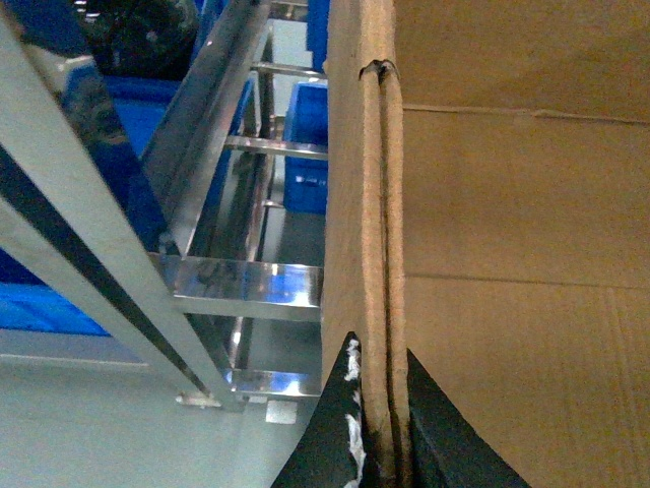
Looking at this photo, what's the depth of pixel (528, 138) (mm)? 322
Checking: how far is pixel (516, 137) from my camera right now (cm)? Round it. 32
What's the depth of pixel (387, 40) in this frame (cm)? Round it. 9
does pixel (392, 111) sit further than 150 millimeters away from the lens no
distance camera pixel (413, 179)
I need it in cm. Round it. 31
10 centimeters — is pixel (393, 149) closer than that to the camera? yes
